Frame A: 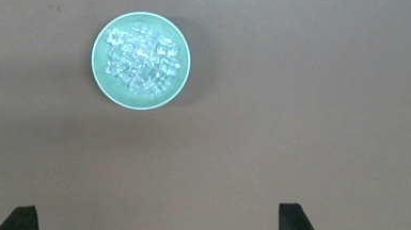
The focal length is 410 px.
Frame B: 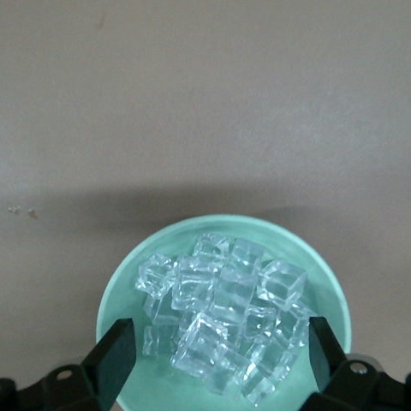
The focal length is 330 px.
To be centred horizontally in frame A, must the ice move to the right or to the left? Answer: Right.
